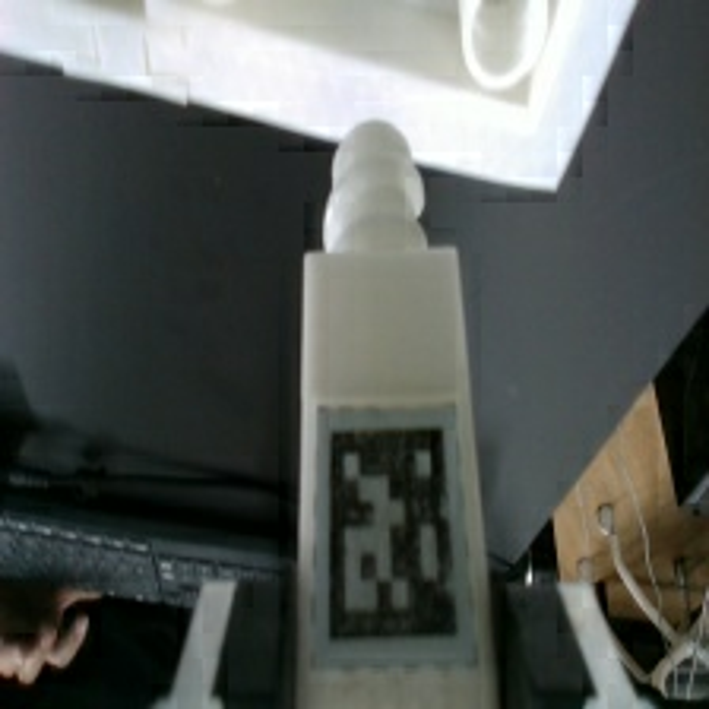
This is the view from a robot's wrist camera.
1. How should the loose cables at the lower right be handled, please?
Gently, without snagging or pulling them.
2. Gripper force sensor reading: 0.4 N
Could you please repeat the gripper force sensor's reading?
0.4 N
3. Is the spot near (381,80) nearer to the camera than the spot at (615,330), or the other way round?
the spot near (381,80)
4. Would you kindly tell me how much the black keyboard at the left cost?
I can't tell the keyboard's price from a photo.
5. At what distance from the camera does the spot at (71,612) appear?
53.9 centimeters
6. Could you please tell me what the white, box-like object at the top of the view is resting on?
It is resting on the dark desk surface.
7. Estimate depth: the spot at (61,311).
33.5 centimeters
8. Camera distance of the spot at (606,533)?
210.2 centimeters
